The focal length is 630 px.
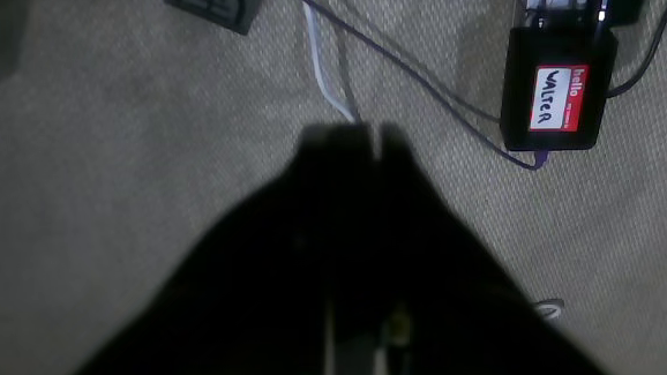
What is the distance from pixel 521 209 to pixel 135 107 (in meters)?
0.415

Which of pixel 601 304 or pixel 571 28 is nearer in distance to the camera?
pixel 571 28

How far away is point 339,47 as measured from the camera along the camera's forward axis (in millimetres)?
583

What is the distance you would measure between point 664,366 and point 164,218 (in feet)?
2.154

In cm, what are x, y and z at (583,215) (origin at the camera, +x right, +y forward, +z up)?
(27.5, 68.1, -3.1)

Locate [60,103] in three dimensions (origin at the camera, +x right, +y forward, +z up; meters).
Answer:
(-0.257, 0.600, 0.079)

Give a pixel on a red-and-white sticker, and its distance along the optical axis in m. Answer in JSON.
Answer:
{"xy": [557, 97], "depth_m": 0.552}

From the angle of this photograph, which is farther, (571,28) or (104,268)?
(104,268)

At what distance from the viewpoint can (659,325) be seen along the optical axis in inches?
29.97

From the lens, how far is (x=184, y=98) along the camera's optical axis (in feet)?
1.934

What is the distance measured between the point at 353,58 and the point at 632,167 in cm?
31.2

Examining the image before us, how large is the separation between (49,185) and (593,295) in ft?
2.059

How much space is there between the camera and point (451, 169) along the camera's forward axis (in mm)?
664

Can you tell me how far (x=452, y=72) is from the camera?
0.587 meters

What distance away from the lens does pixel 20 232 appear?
2.264 feet

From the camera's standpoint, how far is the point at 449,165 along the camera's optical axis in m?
0.662

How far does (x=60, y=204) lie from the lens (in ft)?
2.184
